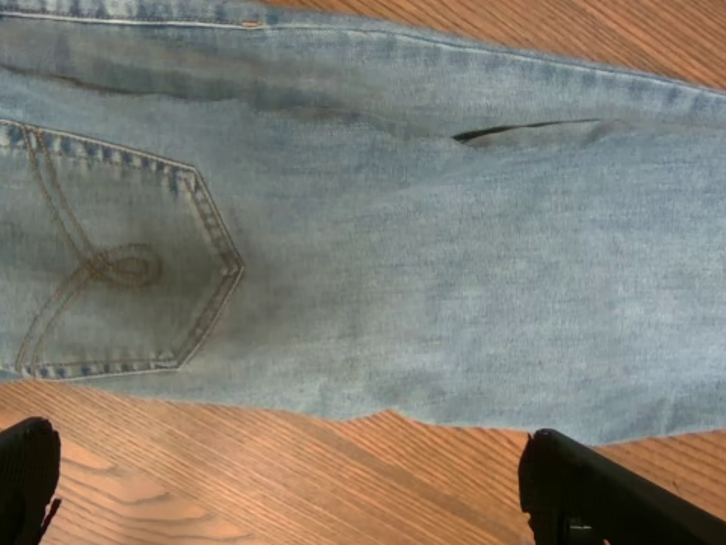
[request] Please report the left/right offset of the stitched back pocket at (80, 259) from the gripper. Give it in centimeters.
[reply] 10.6 cm left
[request] Along the approach direction, how far is the stitched back pocket at (80, 259) past the fingertips (centimeters)?
[reply] Roughly 15.1 cm
